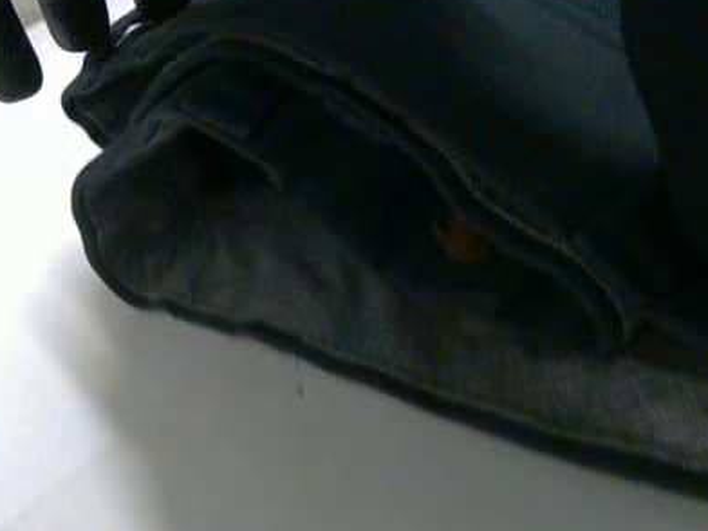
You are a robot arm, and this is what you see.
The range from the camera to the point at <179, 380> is 15.3 centimetres.
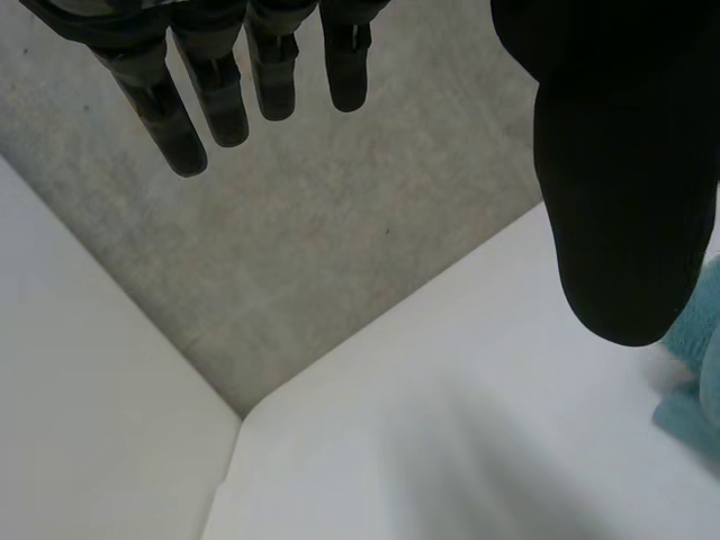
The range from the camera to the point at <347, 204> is 63.9 centimetres.
